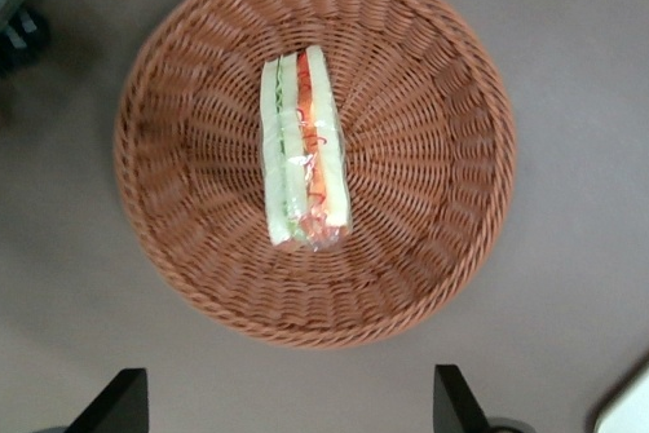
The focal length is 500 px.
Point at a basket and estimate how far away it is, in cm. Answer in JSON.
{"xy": [450, 144], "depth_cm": 41.5}
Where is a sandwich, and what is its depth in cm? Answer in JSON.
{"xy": [304, 150], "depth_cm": 32.2}
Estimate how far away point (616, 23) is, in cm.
40.6
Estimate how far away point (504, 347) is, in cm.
46.4
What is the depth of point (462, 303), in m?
0.454
